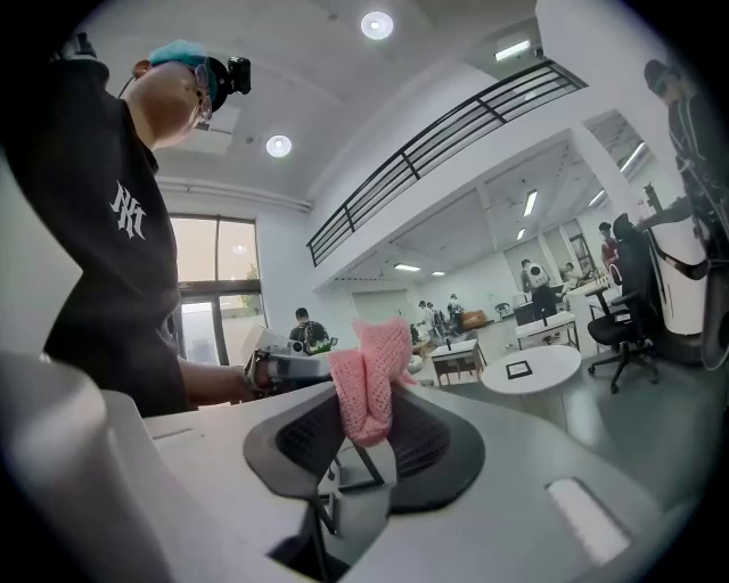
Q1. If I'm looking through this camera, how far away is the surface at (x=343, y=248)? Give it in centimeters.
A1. Approximately 339.0 cm.

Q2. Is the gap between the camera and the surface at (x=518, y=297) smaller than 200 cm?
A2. No.

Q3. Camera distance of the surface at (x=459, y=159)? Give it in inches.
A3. Approximately 70.7 in.

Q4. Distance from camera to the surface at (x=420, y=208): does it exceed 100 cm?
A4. Yes.

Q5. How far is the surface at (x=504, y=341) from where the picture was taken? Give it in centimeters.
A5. Approximately 362.2 cm.

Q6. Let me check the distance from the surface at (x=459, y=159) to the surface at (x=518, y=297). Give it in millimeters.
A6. Approximately 5658 mm.

